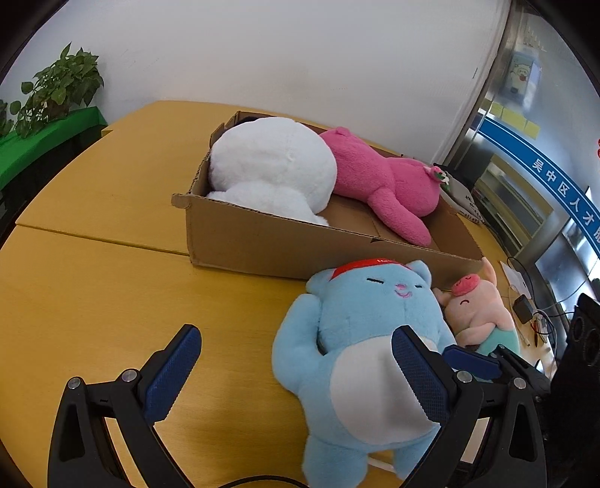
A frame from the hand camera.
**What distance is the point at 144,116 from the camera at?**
498 mm from the camera.

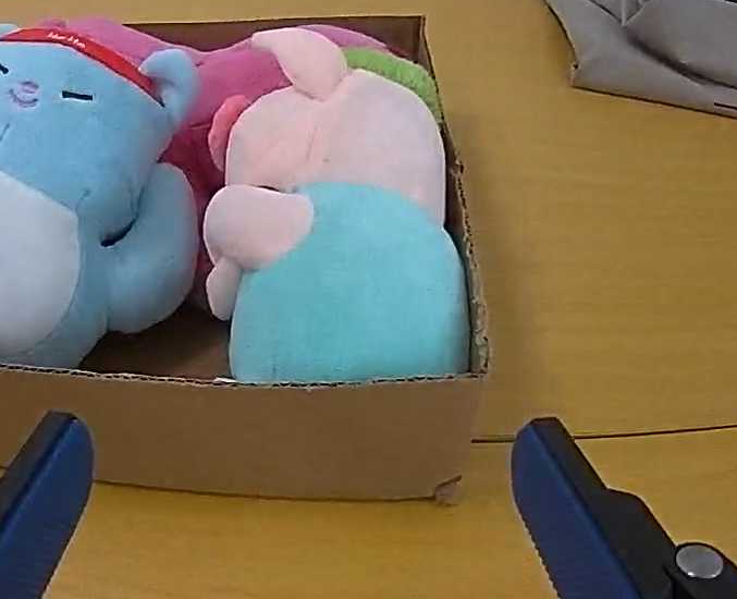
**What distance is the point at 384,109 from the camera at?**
274 mm from the camera.

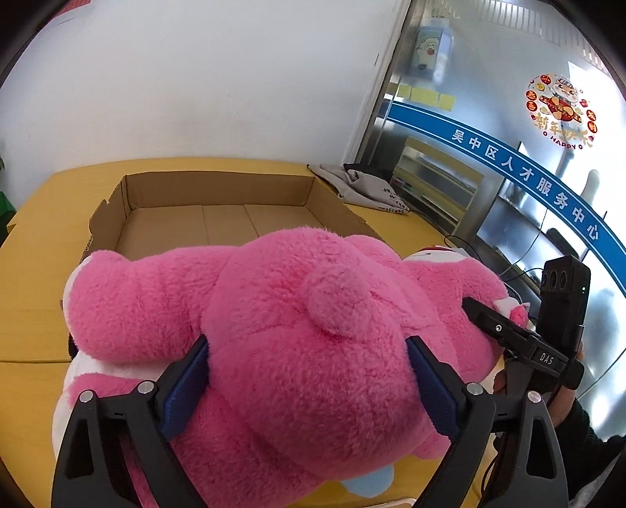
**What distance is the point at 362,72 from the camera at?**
799 mm from the camera.

